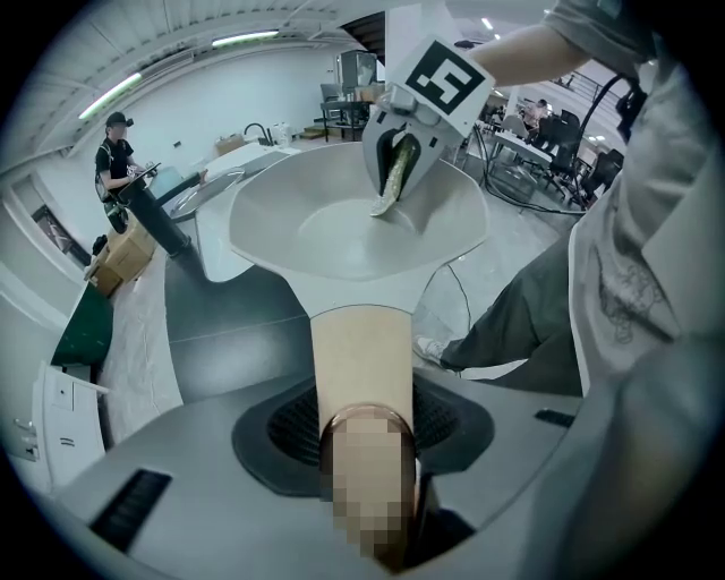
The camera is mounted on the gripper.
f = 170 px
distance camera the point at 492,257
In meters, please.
1.226 meters.
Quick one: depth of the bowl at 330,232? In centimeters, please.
26.2 centimeters.
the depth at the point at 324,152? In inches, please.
10.1 inches.
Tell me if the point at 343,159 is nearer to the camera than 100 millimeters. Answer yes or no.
No.
